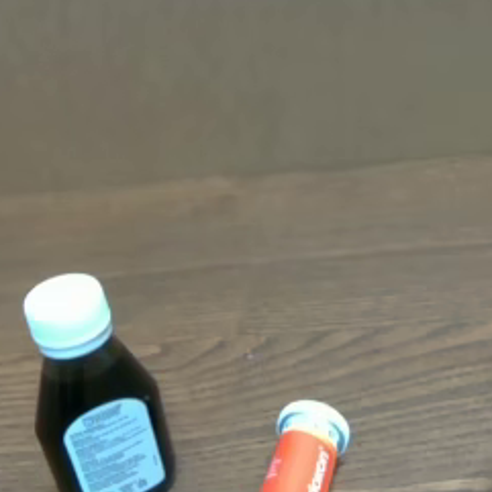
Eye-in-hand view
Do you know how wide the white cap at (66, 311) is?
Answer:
2.9cm
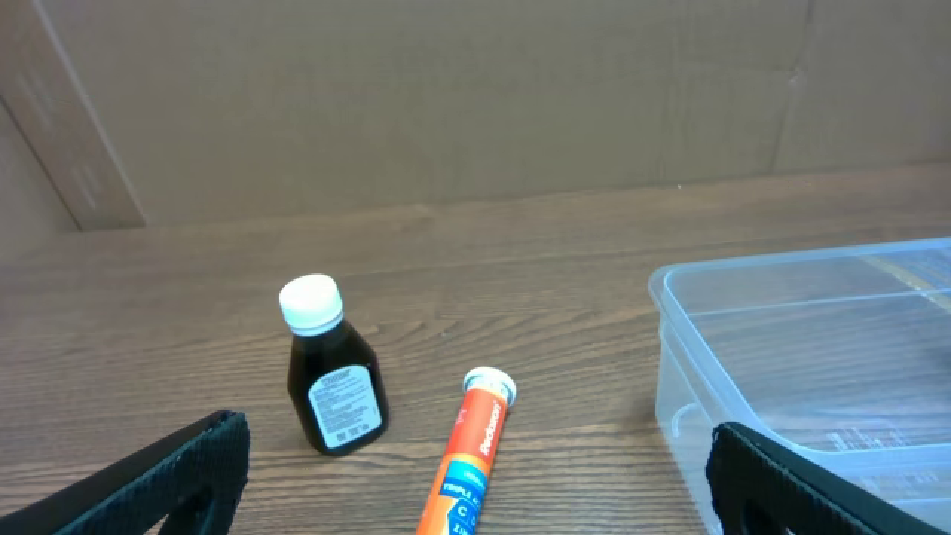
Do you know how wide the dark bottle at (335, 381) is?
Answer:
4.7cm
